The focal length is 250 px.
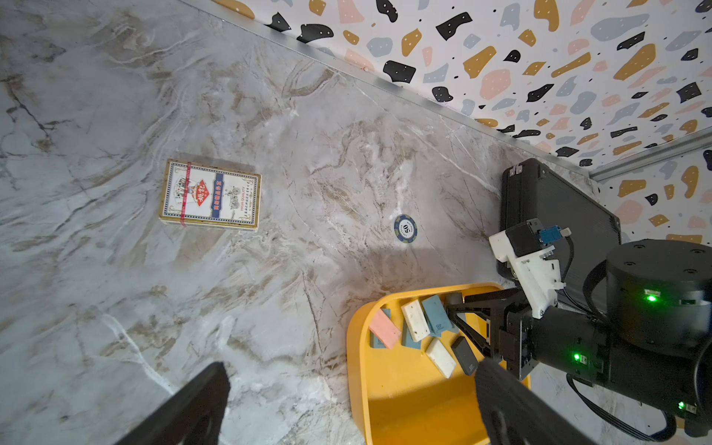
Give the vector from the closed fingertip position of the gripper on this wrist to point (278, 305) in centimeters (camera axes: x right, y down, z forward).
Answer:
(-8.2, 2.6, 18.3)

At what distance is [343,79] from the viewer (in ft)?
1.243

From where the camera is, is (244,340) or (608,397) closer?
(244,340)

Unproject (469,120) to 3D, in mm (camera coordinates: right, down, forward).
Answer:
(241, -213, 511)

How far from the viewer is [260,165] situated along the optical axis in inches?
11.85

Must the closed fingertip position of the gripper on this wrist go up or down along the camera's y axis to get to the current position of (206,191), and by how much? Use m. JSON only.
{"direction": "up", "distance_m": 0.089}

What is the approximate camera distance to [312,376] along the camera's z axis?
0.279m

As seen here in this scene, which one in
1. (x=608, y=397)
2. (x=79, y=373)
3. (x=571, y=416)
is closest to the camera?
(x=79, y=373)

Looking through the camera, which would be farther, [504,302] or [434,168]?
[434,168]

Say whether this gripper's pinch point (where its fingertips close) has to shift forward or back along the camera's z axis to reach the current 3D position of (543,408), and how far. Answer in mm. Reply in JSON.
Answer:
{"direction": "back", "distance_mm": 28}

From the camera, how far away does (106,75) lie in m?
0.254

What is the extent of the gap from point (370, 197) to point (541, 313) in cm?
23.1

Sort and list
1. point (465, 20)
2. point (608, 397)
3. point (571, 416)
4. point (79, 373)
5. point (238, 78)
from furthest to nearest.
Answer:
1. point (608, 397)
2. point (571, 416)
3. point (465, 20)
4. point (238, 78)
5. point (79, 373)

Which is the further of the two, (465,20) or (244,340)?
(465,20)

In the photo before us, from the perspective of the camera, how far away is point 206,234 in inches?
10.35

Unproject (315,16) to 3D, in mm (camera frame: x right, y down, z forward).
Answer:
(-52, -283, 351)

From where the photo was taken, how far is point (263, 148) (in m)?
0.306

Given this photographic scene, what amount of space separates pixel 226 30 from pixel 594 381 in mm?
527

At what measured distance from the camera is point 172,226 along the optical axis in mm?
252

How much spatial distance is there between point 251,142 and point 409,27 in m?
0.278

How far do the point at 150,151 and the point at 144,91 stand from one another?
65 millimetres

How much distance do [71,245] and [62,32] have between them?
0.201 metres

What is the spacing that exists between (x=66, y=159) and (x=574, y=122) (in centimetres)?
80.3

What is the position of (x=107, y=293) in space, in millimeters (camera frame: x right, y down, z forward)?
(-218, 51, 222)

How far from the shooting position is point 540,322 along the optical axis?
25.0cm

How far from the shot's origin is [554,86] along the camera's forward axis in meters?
0.445

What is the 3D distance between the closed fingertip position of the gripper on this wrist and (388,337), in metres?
0.222
